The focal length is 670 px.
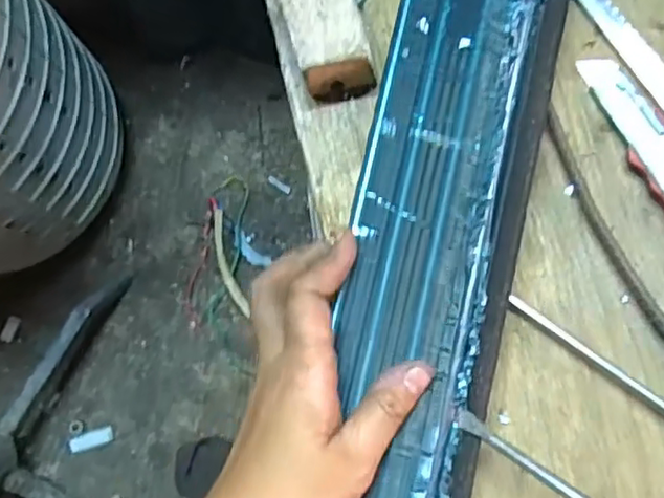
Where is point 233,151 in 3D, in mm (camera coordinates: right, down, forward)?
(-108, -108, 743)

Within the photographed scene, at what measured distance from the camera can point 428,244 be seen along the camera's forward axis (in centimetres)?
32.8

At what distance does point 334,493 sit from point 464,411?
2.84 inches

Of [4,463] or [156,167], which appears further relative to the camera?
[156,167]

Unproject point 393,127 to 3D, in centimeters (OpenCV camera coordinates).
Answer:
(3.2, -6.2, 34.0)

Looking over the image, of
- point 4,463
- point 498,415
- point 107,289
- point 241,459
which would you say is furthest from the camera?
point 107,289

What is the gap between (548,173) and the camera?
353mm

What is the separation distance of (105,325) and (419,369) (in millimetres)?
507

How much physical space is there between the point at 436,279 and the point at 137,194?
499mm

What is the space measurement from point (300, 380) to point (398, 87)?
0.16m

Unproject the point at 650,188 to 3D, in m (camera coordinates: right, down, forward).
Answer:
(0.165, -0.032, 0.338)

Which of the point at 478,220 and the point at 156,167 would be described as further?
the point at 156,167

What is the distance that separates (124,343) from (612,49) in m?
0.56

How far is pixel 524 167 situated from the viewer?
32.3 centimetres

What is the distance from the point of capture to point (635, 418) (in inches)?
12.87

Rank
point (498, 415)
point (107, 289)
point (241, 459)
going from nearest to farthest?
point (241, 459) → point (498, 415) → point (107, 289)

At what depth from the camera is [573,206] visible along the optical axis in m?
0.35

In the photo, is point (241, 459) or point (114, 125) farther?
point (114, 125)

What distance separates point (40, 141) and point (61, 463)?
1.106ft

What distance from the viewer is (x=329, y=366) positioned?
0.30m

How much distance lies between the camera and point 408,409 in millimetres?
302

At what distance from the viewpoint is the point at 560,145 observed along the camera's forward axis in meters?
0.35

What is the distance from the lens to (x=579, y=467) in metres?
0.33
